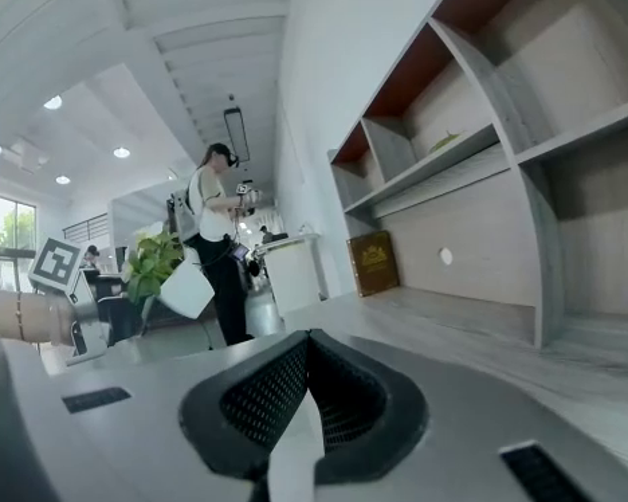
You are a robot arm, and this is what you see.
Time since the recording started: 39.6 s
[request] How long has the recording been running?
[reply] 39.6 seconds
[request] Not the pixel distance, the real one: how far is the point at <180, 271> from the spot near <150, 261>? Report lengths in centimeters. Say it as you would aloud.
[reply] four centimetres
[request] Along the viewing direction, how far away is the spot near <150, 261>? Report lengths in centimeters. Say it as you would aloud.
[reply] twenty-two centimetres
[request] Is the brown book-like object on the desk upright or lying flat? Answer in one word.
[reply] Upright
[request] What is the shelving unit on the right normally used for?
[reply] Storing or displaying things
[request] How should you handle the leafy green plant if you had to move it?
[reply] Hold it by its pot or base and move it slowly so the leaves aren't damaged.
